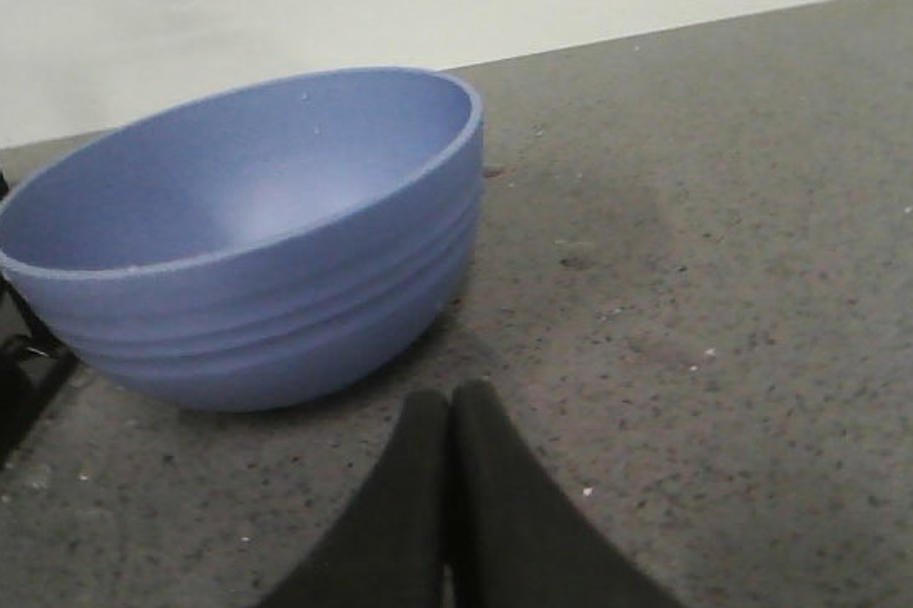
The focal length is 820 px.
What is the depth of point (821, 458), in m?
0.19
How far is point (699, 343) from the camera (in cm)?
24.0
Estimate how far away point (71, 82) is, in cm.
57.8
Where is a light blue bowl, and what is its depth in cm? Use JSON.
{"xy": [244, 249], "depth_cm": 18.5}
